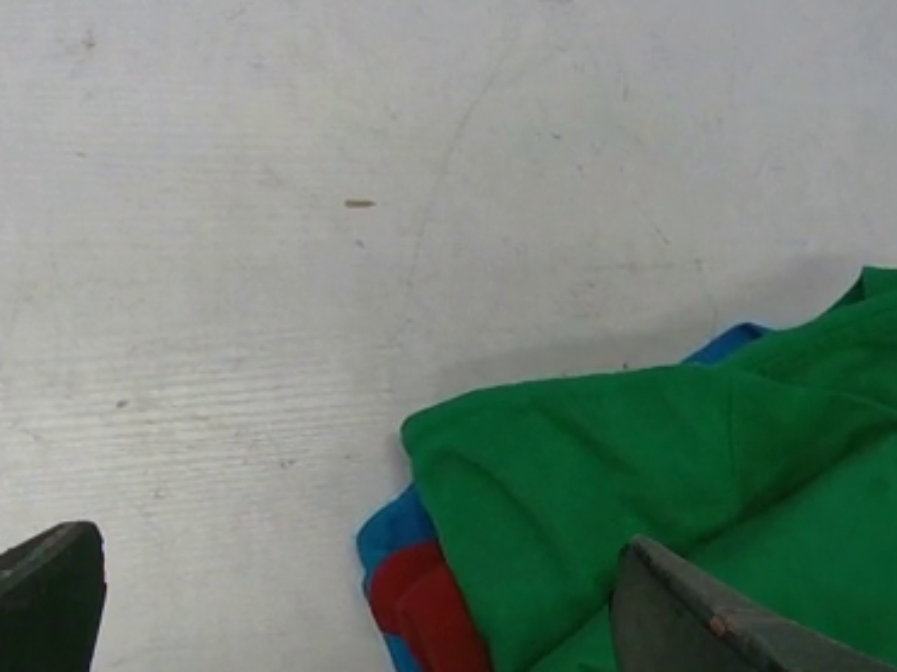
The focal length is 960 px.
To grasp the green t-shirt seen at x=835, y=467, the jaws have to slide right.
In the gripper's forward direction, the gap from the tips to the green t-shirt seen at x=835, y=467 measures 11.4 cm.
